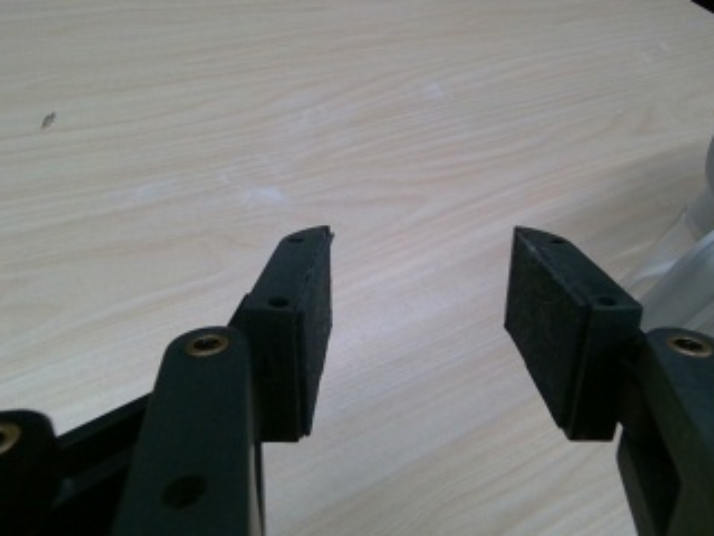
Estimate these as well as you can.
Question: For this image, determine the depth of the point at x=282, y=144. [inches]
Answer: 12.5 in.

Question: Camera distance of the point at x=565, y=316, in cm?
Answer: 8.2 cm.

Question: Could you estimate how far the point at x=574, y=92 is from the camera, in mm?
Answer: 396 mm.

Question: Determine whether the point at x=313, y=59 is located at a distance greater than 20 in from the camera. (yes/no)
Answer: No.

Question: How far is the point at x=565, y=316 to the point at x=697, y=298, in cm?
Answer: 13.7 cm.

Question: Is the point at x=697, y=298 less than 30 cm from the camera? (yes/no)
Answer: Yes.

